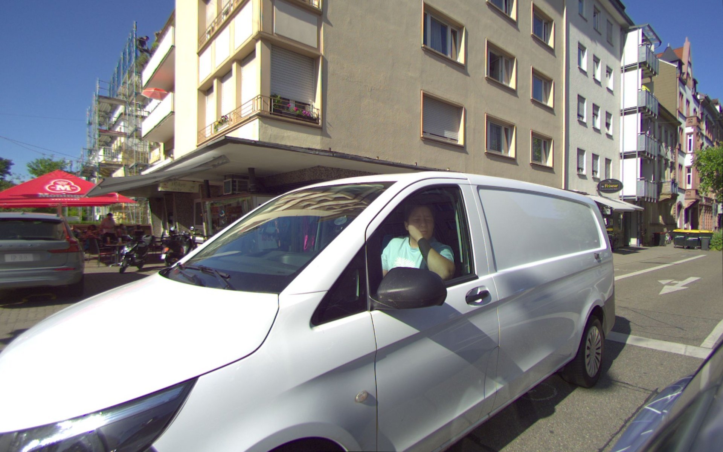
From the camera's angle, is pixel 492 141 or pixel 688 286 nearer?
pixel 688 286

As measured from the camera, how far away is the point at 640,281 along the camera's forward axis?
10413mm

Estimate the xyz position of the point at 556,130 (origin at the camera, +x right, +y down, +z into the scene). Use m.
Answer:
(9.64, -4.25, 18.02)

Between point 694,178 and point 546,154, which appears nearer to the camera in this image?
point 546,154

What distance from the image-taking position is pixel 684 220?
1481 inches

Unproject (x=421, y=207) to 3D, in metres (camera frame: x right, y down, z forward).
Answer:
(0.43, -0.09, 2.49)

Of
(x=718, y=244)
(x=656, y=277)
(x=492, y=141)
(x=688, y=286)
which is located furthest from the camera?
(x=718, y=244)

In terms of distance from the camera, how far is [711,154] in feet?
92.7

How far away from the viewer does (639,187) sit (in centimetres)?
2386

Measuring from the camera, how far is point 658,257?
19.1 m

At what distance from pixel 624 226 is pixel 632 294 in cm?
2045

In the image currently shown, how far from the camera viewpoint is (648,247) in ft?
81.1

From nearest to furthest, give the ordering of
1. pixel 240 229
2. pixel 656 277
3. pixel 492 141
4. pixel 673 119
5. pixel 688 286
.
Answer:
pixel 240 229 → pixel 688 286 → pixel 656 277 → pixel 492 141 → pixel 673 119

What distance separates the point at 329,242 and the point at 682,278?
1205cm

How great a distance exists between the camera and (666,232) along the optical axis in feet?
94.2

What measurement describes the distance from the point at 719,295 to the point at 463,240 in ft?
30.6

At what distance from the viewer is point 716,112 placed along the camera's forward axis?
47915 millimetres

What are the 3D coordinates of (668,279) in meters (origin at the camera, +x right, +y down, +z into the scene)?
(8.83, 1.58, 10.59)

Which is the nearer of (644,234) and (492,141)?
(492,141)

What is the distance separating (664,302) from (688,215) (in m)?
41.2

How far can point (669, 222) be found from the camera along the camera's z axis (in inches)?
1277

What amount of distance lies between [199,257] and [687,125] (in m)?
49.4

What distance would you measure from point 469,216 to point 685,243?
3683 cm
